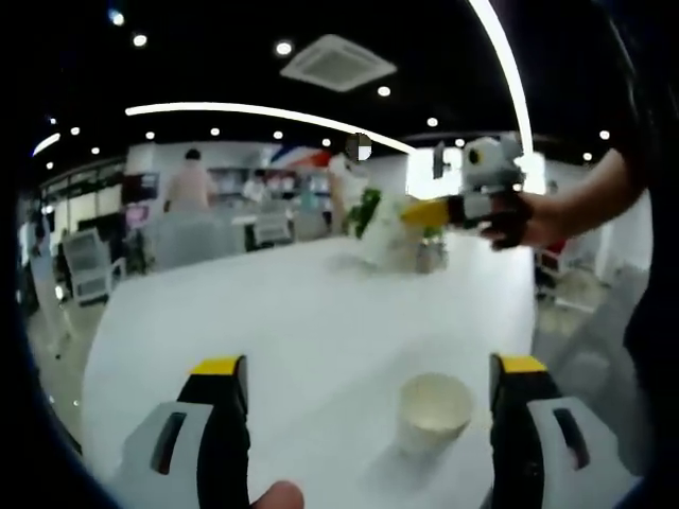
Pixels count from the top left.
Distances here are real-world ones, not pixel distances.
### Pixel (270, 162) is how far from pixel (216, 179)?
They're about 142.0 cm apart.

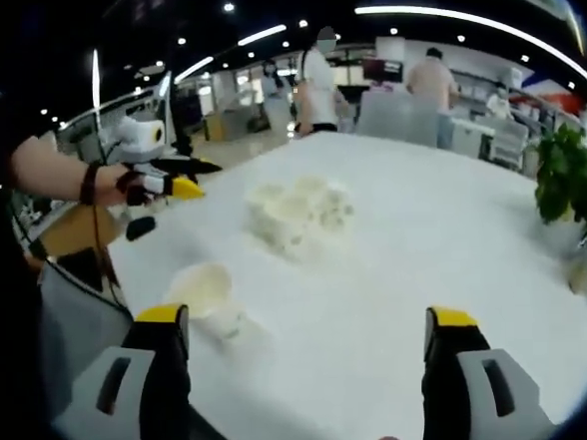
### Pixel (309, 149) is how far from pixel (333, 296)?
They're about 73.6 cm apart.

